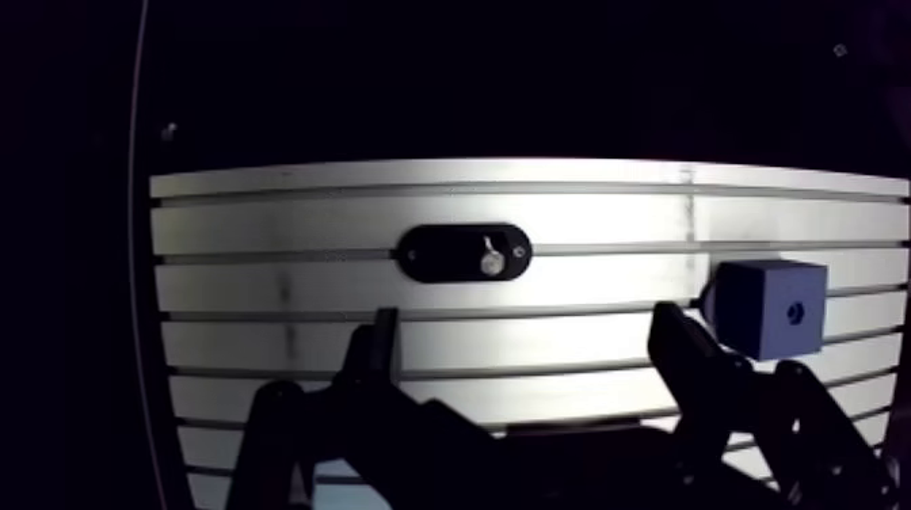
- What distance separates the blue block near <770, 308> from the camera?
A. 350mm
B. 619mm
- A
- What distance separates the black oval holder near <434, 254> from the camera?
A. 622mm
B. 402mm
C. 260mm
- B
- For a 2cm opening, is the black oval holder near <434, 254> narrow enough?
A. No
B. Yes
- A
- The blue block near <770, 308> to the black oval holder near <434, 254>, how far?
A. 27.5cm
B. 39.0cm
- A
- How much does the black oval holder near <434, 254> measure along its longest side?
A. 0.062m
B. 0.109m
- B
